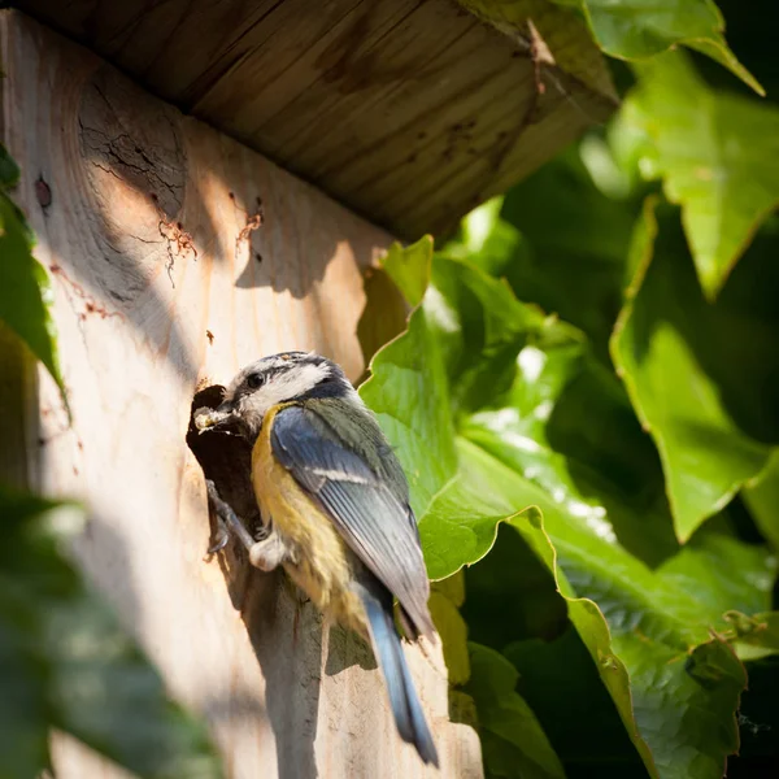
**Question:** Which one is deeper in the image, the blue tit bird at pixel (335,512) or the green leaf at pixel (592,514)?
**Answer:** the green leaf

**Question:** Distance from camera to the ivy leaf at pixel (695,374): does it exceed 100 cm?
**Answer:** no

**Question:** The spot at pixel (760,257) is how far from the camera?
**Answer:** approximately 53.0 cm

